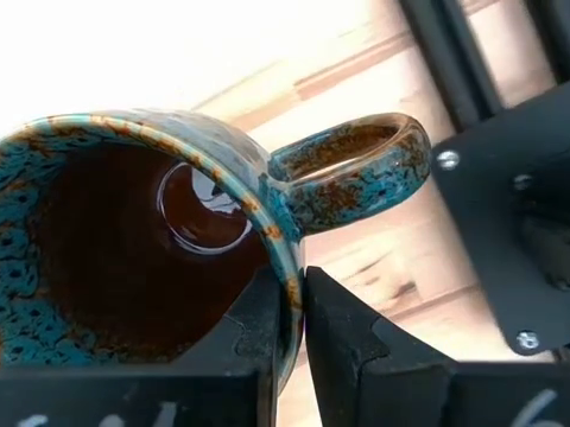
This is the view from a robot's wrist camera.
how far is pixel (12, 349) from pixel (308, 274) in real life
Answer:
9.6 centimeters
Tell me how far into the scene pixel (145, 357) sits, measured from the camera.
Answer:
14.1 centimeters
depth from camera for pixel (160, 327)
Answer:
15.7 centimeters
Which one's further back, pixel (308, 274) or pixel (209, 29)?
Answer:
pixel (209, 29)
